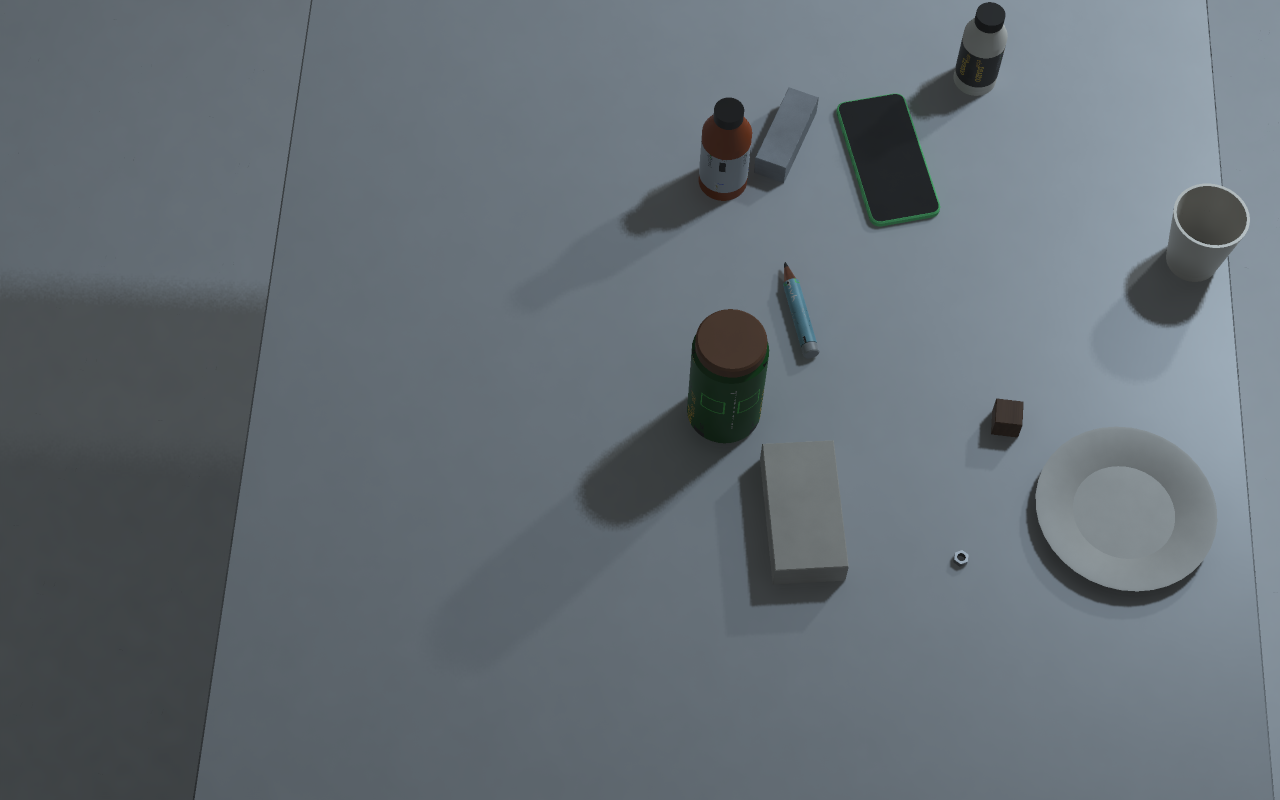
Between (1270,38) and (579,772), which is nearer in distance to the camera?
(579,772)

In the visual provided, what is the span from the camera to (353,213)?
2.31 metres

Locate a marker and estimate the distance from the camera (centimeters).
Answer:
[800, 314], 224.3 centimeters

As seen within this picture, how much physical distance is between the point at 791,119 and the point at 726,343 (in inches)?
14.31

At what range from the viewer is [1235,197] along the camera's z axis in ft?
7.34

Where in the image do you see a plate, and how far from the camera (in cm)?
[1126,508], 216.3 cm

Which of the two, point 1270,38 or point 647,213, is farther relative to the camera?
point 1270,38

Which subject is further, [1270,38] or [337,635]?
[1270,38]

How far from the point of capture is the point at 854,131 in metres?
2.36

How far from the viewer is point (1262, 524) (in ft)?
10.09

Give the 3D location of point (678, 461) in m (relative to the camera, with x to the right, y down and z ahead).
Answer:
(0.037, 0.060, 2.183)

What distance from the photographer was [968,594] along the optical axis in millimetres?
2123

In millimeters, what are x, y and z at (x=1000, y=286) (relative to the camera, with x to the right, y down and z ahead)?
(365, -115, 2281)

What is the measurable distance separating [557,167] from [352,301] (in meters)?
0.26

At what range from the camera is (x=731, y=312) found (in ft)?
6.86

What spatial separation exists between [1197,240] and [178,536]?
1.44 meters

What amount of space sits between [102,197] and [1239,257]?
5.440ft

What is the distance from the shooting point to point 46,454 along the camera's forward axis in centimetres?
309.2

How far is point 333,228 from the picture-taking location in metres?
2.30
